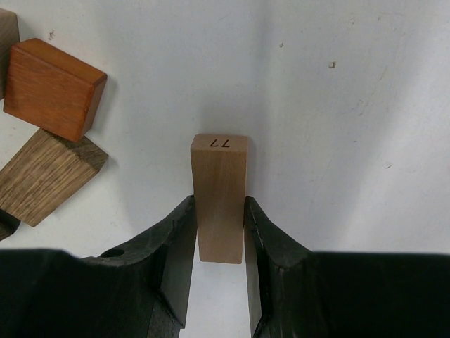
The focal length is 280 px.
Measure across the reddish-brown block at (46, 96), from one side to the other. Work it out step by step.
Actual span ≈ 3.2 cm
Opposite edges: (34, 124), (66, 53)
Span in the image = sqrt((66 - 34)^2 + (124 - 53)^2) = 78 px
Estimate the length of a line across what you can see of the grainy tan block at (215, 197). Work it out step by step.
Actual span ≈ 2.4 cm
Opposite edges: (194, 197), (244, 199)
Span in the image = sqrt((244 - 194)^2 + (199 - 197)^2) = 50 px
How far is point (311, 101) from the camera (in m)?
0.121
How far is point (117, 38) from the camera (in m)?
0.106
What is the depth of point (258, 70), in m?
0.114
